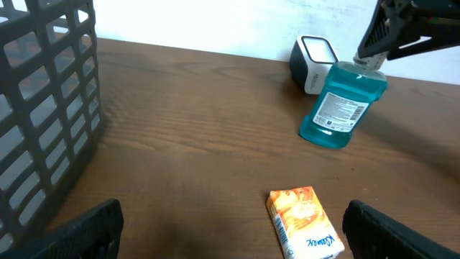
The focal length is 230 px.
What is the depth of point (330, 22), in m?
0.57
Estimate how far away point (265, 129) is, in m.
0.39
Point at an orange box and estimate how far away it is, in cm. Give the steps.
Location: (310, 241)
Edges: (277, 233), (326, 216)
Span in pixels = sqrt((326 - 277)^2 + (233 - 216)^2) = 52 px
True span ≈ 5.7 cm
Distance from the camera = focal length * true span / span in pixels = 230 * 5.7 / 52 = 25.2 cm
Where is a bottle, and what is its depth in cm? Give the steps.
Location: (355, 85)
Edges: (324, 85), (369, 108)
Span in pixels = sqrt((369 - 324)^2 + (108 - 85)^2) = 51 px
True span ≈ 6.5 cm
Distance from the camera = focal length * true span / span in pixels = 230 * 6.5 / 51 = 29.3 cm
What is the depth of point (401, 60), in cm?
66.7
